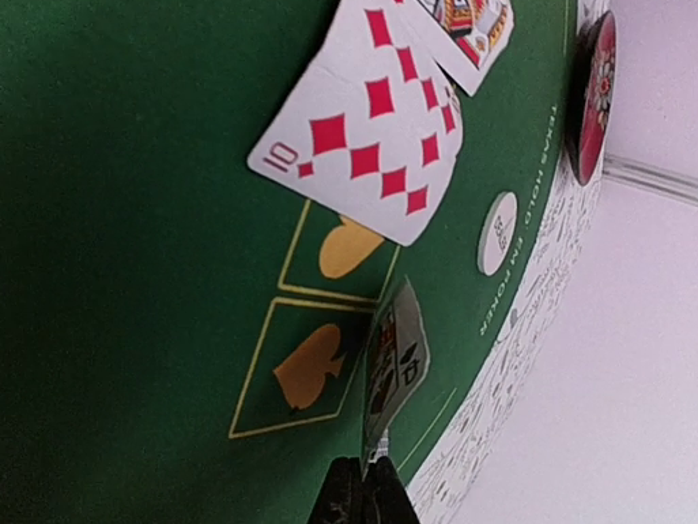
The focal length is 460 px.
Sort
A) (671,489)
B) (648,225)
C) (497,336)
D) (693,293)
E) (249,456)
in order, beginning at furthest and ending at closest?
(648,225) → (693,293) → (671,489) → (497,336) → (249,456)

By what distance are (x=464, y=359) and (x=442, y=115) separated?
0.582 feet

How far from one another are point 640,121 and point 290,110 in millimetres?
663

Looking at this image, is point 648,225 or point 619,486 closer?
point 619,486

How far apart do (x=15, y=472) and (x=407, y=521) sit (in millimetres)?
76

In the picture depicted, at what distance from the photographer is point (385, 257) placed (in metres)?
0.156

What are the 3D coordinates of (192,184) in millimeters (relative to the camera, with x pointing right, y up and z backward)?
(-31, 15, -87)

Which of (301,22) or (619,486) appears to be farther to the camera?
(619,486)

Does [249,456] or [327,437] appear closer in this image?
[249,456]

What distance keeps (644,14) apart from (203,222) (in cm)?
58.4

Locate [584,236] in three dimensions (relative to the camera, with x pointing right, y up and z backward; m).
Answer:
(0.342, 0.035, -0.614)

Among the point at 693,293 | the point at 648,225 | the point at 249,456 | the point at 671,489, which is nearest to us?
the point at 249,456

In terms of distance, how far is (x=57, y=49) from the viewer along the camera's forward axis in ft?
0.185

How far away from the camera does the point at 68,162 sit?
2.55 inches

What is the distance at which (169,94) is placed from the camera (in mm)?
76

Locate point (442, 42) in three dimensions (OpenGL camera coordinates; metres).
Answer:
(0.031, 0.071, -0.137)

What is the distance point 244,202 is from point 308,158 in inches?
0.72

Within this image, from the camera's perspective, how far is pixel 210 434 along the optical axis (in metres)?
0.113

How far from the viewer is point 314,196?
11.6 cm

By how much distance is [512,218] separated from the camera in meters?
0.253

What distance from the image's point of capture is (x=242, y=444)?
126 mm

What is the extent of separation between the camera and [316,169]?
10.9 centimetres
